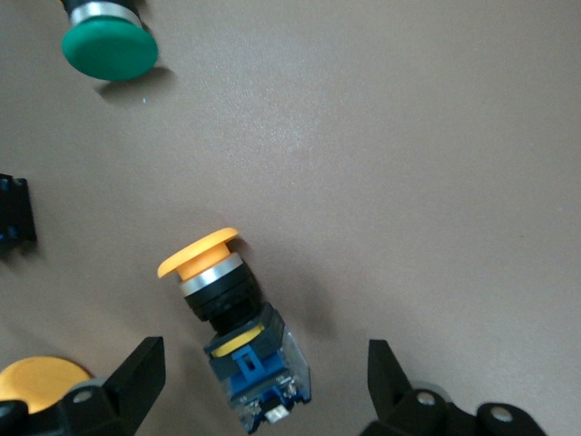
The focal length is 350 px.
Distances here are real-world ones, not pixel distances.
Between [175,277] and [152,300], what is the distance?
16 mm

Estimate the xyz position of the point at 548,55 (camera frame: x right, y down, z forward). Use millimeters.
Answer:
(130, -83, 176)

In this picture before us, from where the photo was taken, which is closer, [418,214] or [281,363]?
[281,363]

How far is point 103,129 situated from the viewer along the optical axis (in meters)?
0.175

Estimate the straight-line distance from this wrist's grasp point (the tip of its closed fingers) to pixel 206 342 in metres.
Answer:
0.033

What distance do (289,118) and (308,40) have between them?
0.135ft

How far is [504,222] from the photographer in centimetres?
17.5

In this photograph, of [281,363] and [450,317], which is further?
[450,317]

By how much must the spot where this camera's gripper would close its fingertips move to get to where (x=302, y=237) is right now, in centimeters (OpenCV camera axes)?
(1.6, -5.1, 1.1)

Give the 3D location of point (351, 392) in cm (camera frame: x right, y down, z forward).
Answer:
(2.9, 8.6, 17.3)

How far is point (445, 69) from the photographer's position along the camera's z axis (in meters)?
0.176

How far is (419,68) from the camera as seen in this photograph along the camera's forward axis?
0.176 metres

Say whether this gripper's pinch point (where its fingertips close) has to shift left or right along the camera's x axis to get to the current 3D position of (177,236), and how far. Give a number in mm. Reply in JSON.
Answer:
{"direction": "left", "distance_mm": 46}

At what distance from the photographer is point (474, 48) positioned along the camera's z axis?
176 millimetres

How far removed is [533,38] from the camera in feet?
0.580

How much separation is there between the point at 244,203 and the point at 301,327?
6.7 cm

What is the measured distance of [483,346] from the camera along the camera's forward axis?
17.3 cm

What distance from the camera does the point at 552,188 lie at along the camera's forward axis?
0.574 feet

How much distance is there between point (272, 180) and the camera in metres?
0.175

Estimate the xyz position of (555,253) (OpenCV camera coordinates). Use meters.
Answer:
(0.131, 0.017, 0.174)

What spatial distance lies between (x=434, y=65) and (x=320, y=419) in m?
0.186

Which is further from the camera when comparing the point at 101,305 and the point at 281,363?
the point at 101,305

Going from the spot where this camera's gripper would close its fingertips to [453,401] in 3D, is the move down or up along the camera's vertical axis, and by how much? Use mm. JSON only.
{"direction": "down", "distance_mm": 30}

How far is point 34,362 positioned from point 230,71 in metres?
0.165

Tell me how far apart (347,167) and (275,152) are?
0.120 feet
